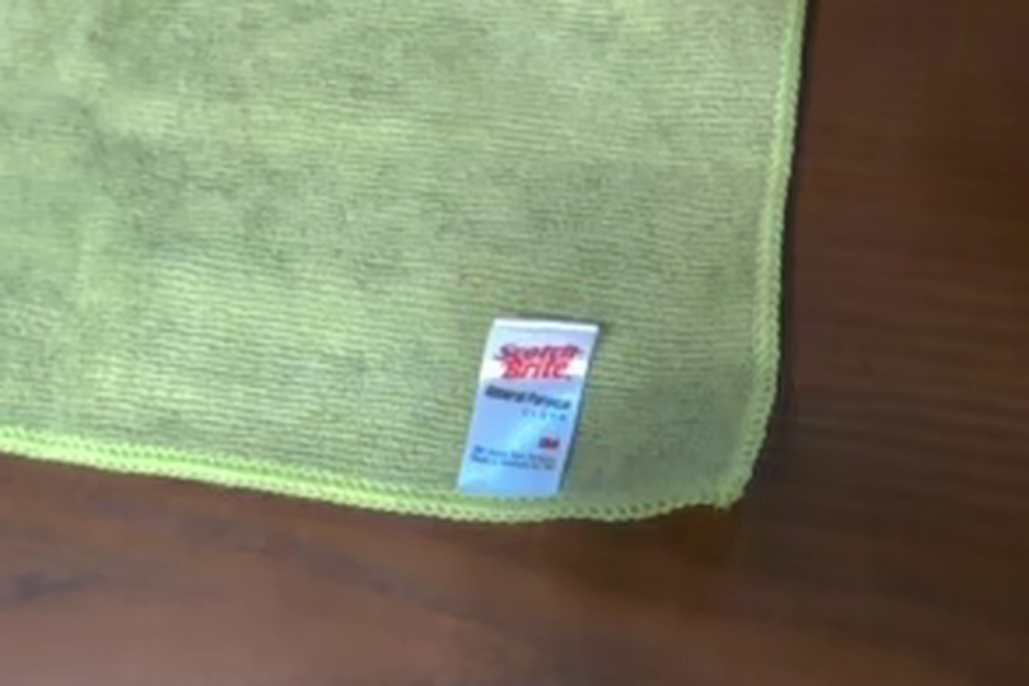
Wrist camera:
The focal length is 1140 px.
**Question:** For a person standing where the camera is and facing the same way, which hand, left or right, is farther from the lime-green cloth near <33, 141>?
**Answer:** right

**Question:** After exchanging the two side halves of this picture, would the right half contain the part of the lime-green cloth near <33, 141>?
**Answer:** yes

